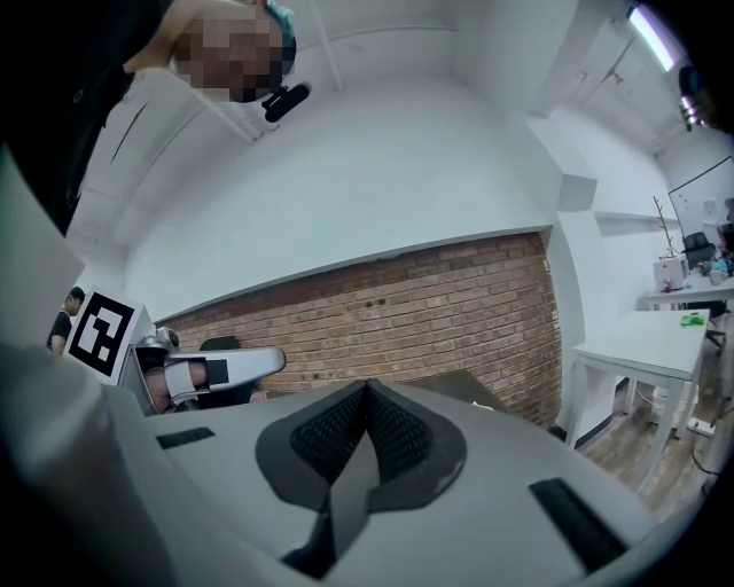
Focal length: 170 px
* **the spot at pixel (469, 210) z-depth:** 723 mm
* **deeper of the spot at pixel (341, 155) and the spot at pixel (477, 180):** The spot at pixel (341, 155)
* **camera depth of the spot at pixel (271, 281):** 867 mm
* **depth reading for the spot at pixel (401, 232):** 767 mm
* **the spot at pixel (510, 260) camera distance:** 790 mm
